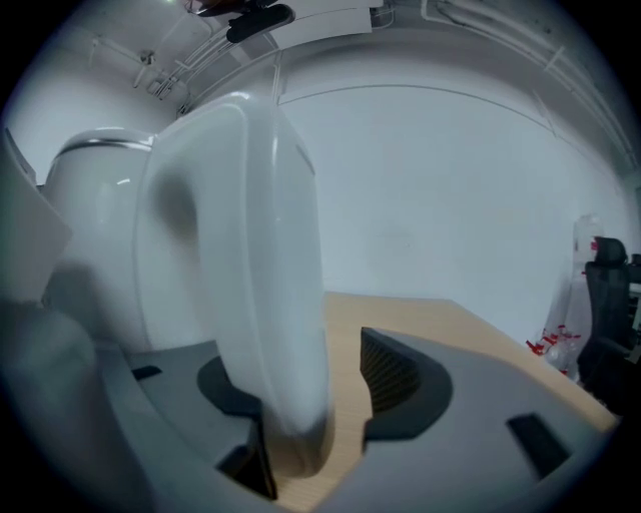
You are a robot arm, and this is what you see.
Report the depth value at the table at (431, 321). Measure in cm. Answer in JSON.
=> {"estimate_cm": 41.7}
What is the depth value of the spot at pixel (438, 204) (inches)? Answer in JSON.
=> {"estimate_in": 23.6}
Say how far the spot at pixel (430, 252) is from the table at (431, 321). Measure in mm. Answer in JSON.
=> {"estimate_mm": 338}
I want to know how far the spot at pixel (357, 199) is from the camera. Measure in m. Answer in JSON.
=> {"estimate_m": 0.715}
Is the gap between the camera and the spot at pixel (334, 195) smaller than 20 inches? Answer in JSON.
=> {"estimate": false}
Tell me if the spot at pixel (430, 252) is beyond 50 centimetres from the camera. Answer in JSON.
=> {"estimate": true}
